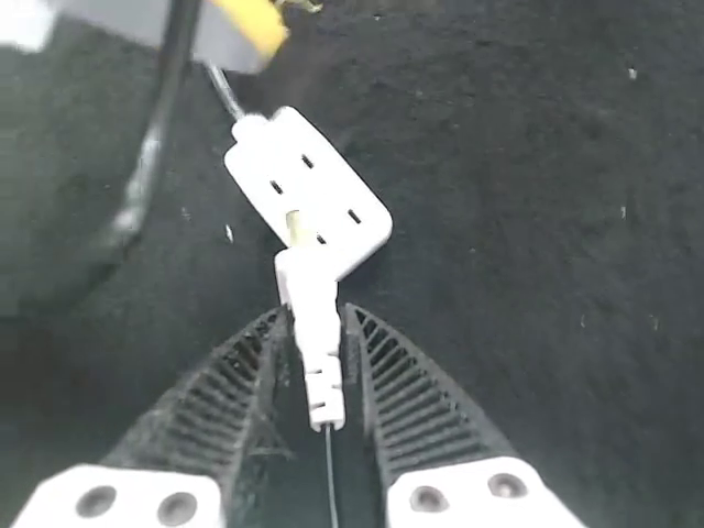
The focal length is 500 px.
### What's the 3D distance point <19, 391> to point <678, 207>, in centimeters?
22.6 centimeters

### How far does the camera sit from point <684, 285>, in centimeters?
16.5 centimeters

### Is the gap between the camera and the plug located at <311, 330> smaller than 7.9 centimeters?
no

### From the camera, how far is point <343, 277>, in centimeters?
16.5 centimeters

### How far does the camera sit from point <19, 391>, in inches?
6.5 inches

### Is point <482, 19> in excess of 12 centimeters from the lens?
yes

